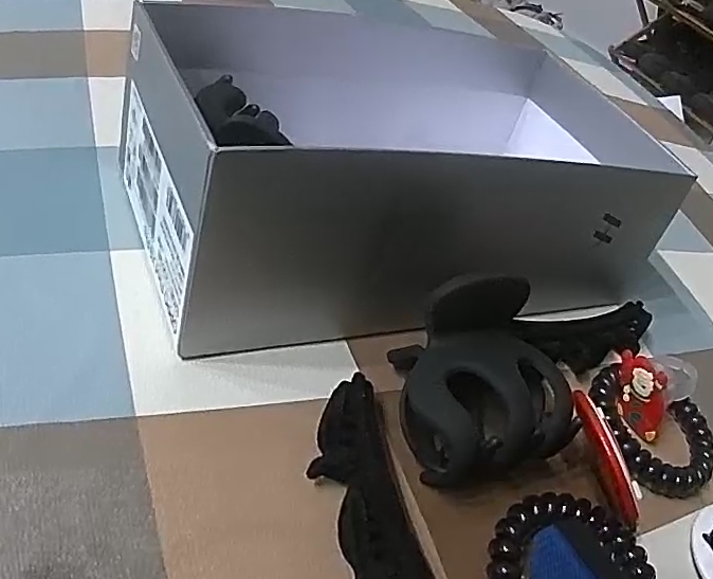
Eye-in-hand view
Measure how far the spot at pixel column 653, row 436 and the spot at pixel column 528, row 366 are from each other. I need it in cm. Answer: ~6.8 cm
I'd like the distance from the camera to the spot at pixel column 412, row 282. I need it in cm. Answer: ~18.4 cm
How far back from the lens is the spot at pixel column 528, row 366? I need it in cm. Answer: ~16.5 cm
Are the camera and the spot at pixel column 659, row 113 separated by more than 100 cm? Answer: No
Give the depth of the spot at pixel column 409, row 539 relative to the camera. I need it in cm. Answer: ~13.8 cm
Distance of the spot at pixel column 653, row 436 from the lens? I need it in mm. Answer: ~196 mm
